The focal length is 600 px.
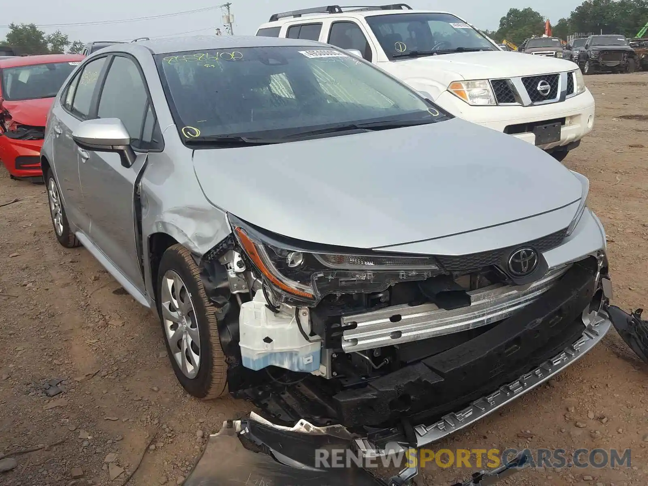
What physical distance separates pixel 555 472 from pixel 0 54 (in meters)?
23.9

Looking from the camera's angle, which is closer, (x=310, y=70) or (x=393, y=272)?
(x=393, y=272)

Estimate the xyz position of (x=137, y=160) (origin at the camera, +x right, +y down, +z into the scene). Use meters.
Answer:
(-0.97, -0.43, 3.09)

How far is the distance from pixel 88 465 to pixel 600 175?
20.4 ft

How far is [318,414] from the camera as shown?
7.52ft

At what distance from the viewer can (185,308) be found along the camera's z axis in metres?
2.79

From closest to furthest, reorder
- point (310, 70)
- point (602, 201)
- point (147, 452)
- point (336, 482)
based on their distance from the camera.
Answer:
point (336, 482), point (147, 452), point (310, 70), point (602, 201)

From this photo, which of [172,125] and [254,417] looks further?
[172,125]

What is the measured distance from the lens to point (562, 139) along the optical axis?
6.09 meters

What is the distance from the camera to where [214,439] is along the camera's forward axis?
98.9 inches

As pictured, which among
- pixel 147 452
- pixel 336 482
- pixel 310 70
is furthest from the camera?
pixel 310 70

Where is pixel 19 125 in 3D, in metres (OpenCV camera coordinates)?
(-3.94, -1.52, 7.73)

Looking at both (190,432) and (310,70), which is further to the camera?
(310,70)

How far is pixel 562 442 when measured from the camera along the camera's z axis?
2.59 m

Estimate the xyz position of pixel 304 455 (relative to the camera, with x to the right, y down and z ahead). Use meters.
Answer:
(-0.07, 0.79, 2.21)

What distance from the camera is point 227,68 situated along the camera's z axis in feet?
11.0

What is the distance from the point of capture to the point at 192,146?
2.81 meters

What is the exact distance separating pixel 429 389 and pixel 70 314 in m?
2.82

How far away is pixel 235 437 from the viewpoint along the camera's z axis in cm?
247

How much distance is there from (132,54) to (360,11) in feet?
15.8

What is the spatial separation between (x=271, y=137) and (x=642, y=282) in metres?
2.75

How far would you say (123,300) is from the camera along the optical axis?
4.22 metres

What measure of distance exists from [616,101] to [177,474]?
45.7 feet
